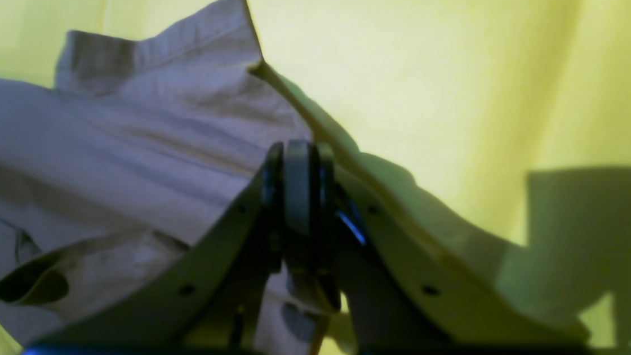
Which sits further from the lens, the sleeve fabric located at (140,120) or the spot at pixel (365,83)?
The sleeve fabric located at (140,120).

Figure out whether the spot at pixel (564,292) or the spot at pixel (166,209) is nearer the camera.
The spot at pixel (564,292).

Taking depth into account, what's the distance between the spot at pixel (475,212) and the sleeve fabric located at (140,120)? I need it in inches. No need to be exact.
7 inches.

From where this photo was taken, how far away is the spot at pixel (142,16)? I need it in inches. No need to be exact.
7 inches.

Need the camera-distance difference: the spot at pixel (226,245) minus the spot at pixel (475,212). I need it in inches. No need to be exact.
-2 inches.

